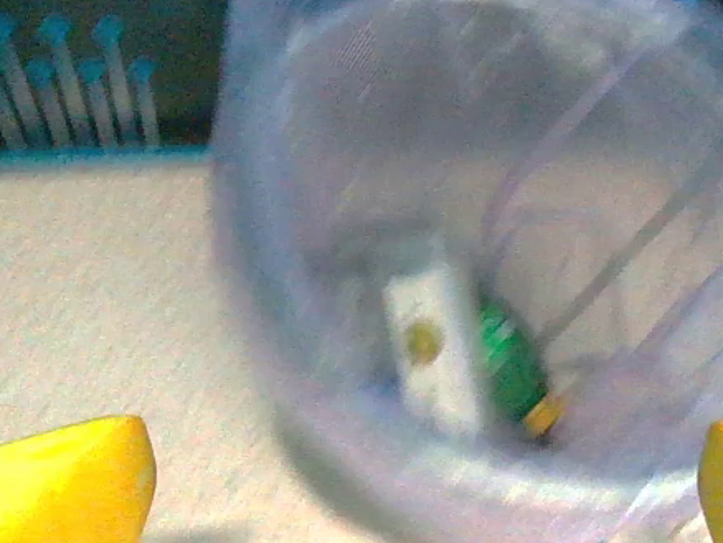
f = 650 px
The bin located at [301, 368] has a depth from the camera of 196 mm.
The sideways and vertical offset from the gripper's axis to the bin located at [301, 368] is 38 mm to the left and 57 mm down.
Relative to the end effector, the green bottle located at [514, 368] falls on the right.
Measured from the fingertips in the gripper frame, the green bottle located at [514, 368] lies 68 mm to the right, 251 mm down and 318 mm forward.
